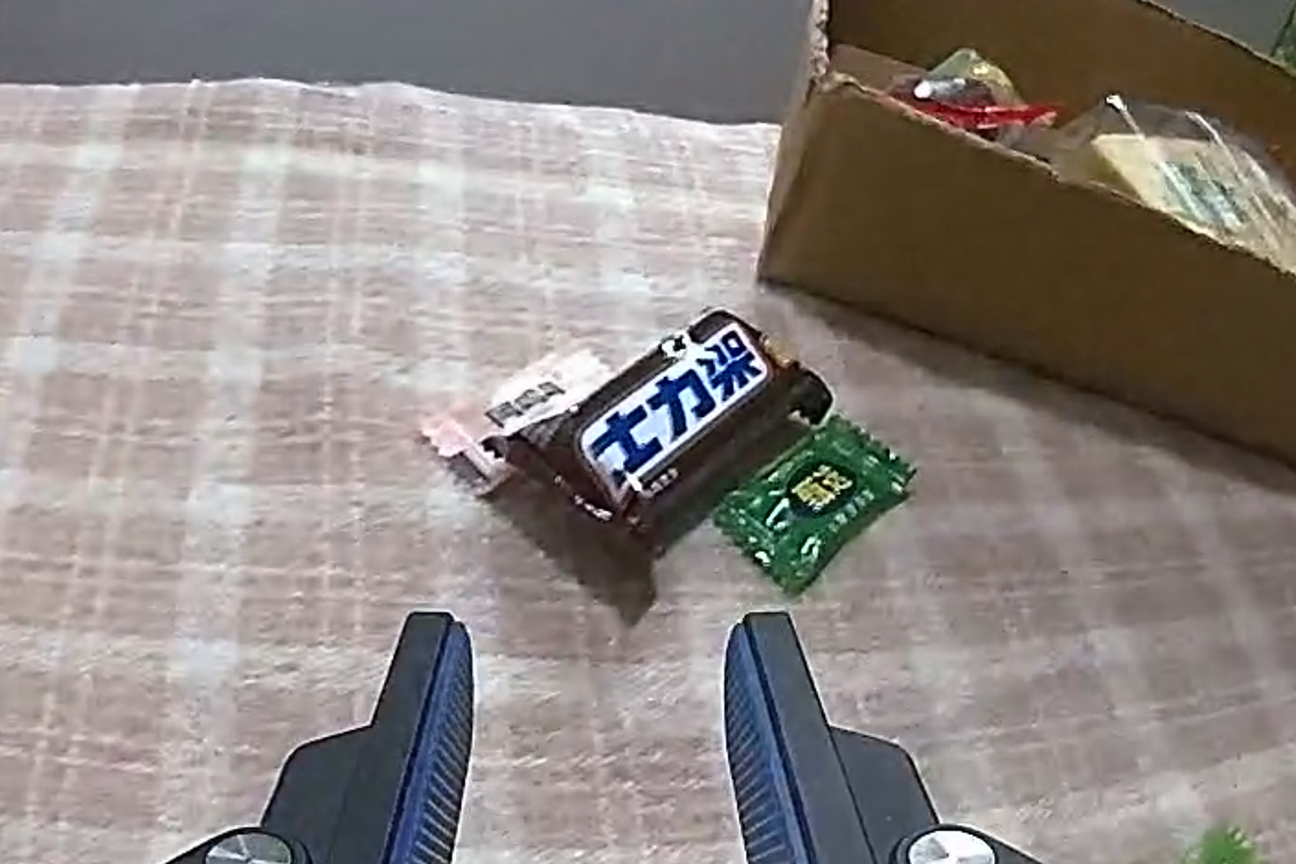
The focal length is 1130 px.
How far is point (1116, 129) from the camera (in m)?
0.344
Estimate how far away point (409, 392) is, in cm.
25.0
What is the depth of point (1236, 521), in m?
0.277
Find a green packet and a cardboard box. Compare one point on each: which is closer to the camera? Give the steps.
Green packet: pixel (839, 480), depth: about 25.1 cm
Cardboard box: pixel (920, 223), depth: about 27.8 cm
Depths: 25.1 < 27.8
Closer: green packet
